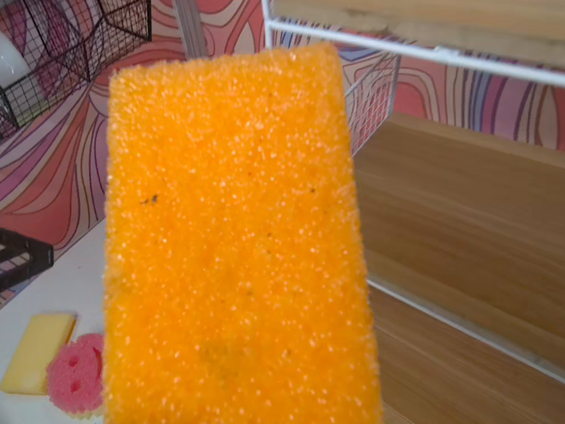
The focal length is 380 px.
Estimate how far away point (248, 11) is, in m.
0.719
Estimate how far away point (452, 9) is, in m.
0.158
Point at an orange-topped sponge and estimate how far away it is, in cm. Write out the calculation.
Pixel: (237, 249)
Opposite edges: (104, 317), (367, 294)
Apparent span = √((367 − 104)² + (317 − 294)²) = 264 px
True span ≈ 6.6 cm
Distance from the camera = focal length × true span ÷ apparent span = 380 × 6.6 ÷ 264 = 9.5 cm
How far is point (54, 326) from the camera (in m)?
0.591
